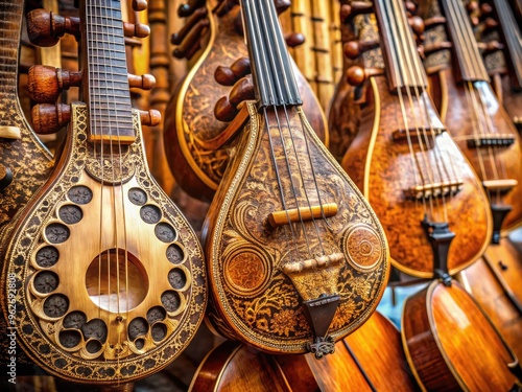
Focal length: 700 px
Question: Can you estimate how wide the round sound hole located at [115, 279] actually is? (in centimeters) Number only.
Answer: 7

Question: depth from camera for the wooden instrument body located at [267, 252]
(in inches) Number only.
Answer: 33

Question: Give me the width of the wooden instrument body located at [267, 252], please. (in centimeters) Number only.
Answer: 22

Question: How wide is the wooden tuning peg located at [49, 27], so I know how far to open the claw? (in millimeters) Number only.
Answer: 41

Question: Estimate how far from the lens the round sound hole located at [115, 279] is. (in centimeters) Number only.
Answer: 79

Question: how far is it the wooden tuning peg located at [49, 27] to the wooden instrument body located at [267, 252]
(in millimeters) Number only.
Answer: 385

